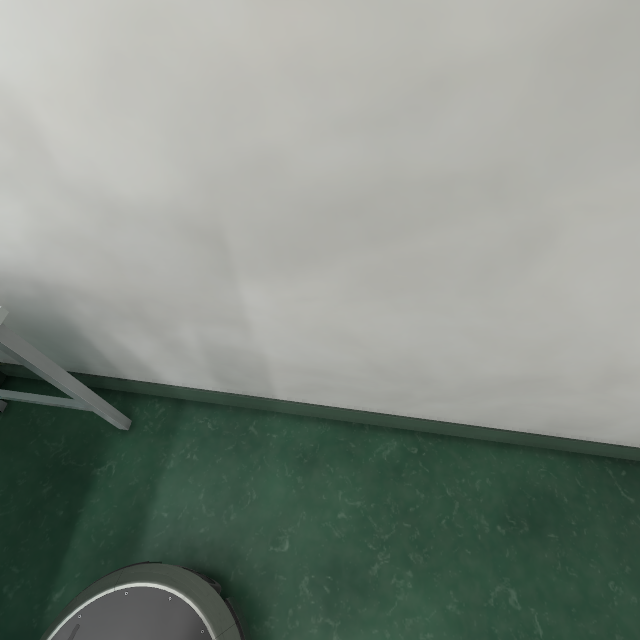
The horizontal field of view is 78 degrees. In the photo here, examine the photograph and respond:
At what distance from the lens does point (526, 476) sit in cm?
139.8

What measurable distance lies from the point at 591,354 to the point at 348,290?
566 millimetres

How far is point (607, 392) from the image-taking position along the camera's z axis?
1.020 m

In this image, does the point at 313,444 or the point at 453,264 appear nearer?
the point at 453,264

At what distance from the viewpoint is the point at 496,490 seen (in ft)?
4.503

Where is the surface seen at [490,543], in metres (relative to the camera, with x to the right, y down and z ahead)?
(0.557, 0.730, 1.289)

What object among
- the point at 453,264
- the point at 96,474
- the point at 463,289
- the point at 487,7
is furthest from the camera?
the point at 96,474

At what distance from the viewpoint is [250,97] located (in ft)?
1.562

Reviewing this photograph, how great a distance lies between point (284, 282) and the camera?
0.793 metres

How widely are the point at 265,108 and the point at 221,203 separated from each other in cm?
18.7

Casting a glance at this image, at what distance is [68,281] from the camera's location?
2.957ft

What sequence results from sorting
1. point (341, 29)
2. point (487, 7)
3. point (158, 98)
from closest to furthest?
point (487, 7) → point (341, 29) → point (158, 98)

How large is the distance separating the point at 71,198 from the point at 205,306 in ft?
1.117

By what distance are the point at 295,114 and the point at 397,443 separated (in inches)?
48.63

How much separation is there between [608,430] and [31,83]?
1610 mm

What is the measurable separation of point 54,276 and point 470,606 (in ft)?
4.816

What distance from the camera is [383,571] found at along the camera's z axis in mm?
1245

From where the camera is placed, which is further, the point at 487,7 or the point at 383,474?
the point at 383,474

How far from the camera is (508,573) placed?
4.092 ft

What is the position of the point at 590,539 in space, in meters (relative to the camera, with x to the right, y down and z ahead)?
(0.890, 0.722, 1.300)

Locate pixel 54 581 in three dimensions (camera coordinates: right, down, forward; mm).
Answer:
(-819, 806, 1218)

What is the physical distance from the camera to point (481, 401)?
1180 millimetres

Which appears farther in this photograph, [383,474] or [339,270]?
[383,474]
